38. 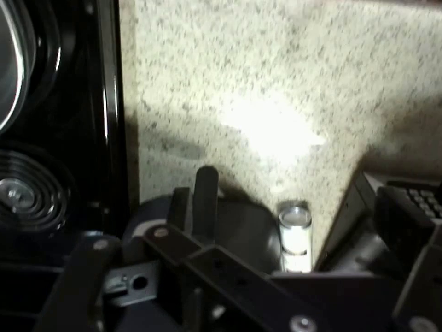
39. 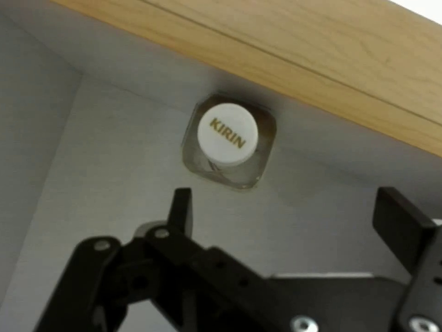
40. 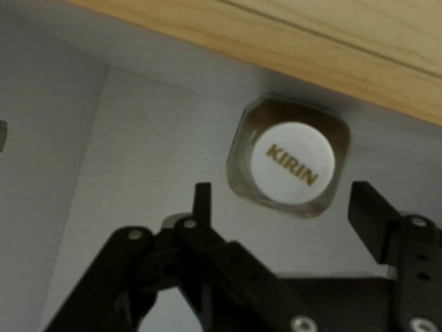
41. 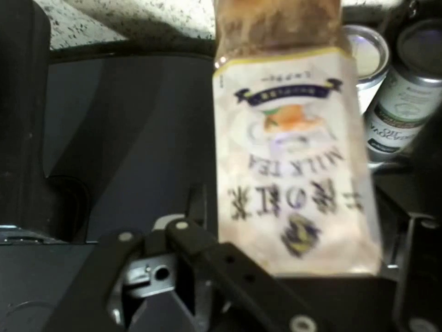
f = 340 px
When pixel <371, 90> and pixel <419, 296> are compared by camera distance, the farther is pixel <371, 90>.
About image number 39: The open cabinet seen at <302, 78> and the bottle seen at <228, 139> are 50 millimeters apart.
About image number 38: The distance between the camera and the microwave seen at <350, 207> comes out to 542 millimeters.
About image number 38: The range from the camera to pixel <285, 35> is 427 millimeters.
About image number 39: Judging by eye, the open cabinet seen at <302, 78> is 173 millimeters from the camera.
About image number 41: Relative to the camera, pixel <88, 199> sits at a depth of 207 millimeters.
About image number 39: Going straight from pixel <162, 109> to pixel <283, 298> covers 390 millimeters.
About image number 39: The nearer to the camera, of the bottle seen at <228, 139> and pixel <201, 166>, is the bottle seen at <228, 139>.
